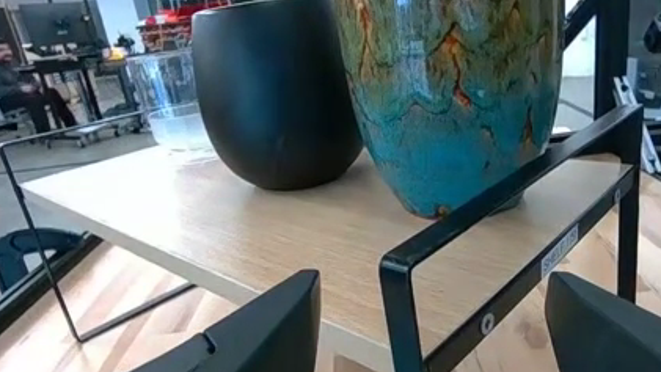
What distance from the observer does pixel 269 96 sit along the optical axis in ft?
0.91

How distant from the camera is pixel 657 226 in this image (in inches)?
18.78

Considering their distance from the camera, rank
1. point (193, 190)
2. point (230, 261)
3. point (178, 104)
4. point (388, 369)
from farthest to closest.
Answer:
1. point (178, 104)
2. point (193, 190)
3. point (230, 261)
4. point (388, 369)

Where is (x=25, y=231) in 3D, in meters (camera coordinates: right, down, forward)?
(-0.349, 0.054, 0.634)

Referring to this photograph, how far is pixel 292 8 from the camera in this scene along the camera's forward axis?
0.27 meters

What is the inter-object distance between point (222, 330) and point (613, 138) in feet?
0.79

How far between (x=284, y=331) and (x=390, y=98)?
14.6cm

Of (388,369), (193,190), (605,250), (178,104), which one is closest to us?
(388,369)

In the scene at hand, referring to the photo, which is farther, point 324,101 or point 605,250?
point 605,250

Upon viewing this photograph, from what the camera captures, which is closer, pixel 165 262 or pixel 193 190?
pixel 165 262

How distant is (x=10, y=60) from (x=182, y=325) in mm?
4601

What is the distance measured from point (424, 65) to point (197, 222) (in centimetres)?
15.3

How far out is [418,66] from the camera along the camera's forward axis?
199 mm

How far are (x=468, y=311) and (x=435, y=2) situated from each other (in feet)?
0.37

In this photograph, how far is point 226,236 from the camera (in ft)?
0.85

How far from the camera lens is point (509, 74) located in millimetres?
193

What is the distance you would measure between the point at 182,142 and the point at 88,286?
0.851ft

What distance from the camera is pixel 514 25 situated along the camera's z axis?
18.7 cm

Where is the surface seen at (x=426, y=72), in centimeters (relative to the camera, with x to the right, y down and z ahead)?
(3.8, -4.4, 19.9)

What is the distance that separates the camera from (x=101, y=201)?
34.4cm

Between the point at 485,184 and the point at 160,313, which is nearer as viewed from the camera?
the point at 485,184

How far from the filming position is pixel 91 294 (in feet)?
1.79

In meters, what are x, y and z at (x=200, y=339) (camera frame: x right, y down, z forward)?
(-0.019, 0.023, 0.077)
